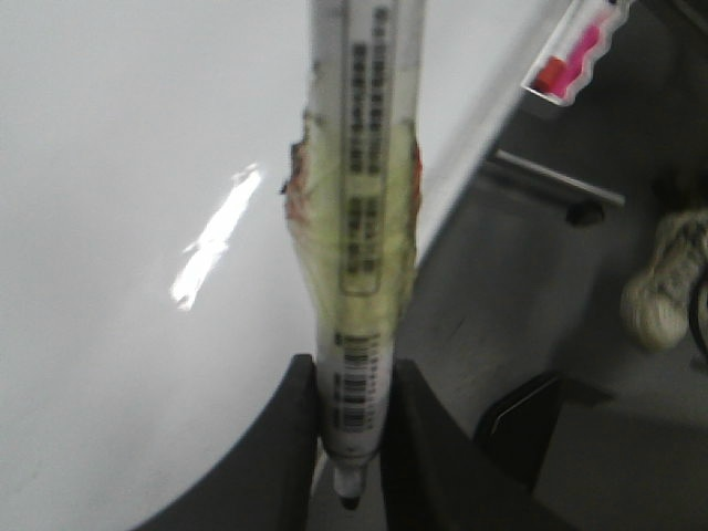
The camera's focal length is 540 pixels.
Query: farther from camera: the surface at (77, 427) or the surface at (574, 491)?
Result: the surface at (574, 491)
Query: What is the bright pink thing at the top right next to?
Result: It is next to a small red thing.
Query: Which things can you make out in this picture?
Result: A pen or marker, a pale glossy surface, a grey floor, and blurry red and pink items
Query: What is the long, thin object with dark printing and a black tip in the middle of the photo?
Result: It looks like a pen or marker, pointing downward.
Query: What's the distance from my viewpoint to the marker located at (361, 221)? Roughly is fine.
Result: 7 cm
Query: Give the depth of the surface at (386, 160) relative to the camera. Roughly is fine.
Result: 7 cm
